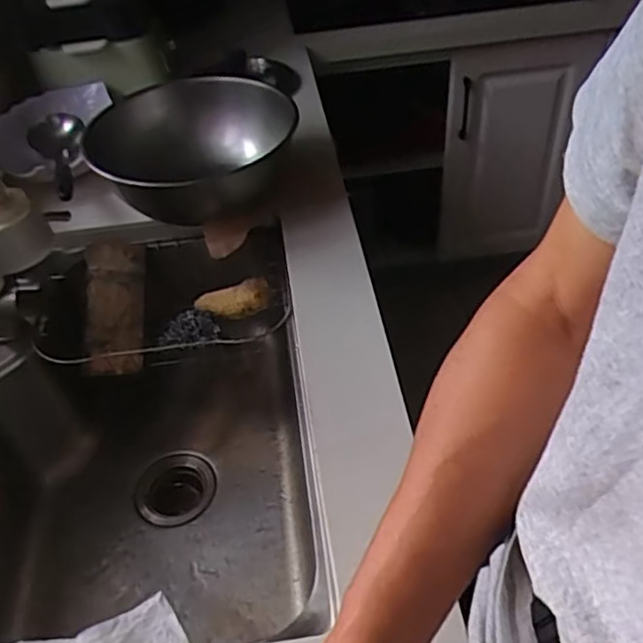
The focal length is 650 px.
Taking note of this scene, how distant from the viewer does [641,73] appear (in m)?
0.260

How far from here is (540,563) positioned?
0.317 m

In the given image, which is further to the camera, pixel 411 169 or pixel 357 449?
pixel 411 169

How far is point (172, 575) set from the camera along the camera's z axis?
78.0cm

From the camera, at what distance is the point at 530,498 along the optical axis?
0.339m

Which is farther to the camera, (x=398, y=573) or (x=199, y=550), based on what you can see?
(x=199, y=550)

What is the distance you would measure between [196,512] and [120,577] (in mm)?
119

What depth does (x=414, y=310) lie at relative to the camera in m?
1.739

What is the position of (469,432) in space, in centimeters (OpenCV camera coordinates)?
(8.1, 6.1, 35.3)

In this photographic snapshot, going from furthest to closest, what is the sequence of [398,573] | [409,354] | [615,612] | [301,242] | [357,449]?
[409,354], [301,242], [357,449], [398,573], [615,612]

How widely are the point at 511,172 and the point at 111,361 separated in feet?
4.371

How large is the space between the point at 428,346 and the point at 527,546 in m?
1.361

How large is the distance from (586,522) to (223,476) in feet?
2.084

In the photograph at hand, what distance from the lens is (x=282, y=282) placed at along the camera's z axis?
867mm

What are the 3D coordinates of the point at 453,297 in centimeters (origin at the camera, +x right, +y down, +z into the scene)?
(36.0, -6.6, 175.8)

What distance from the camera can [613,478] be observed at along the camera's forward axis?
10.86 inches

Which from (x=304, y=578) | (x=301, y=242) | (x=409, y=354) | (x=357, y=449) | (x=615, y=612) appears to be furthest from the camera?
(x=409, y=354)

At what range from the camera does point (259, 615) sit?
0.730 metres

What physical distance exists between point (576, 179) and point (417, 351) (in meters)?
1.369

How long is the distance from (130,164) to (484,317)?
82.4 centimetres

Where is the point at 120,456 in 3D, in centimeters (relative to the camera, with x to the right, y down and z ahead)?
(-28.1, 18.8, 90.2)

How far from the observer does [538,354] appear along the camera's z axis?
0.352 metres

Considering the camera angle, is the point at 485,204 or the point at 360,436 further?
the point at 485,204
